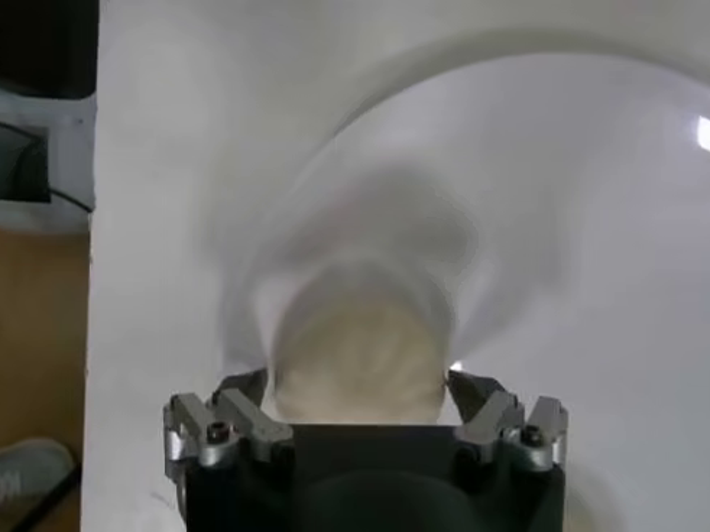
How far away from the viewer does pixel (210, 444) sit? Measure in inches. ~5.5 inches.
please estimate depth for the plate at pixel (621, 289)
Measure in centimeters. ~24.0 centimeters.
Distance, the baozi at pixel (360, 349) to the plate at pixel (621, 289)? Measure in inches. ~5.2 inches.
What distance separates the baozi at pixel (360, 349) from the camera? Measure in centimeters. ~23.1 centimeters.
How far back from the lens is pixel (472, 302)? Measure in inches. ~9.4 inches.
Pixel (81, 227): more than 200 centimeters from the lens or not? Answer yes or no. No.
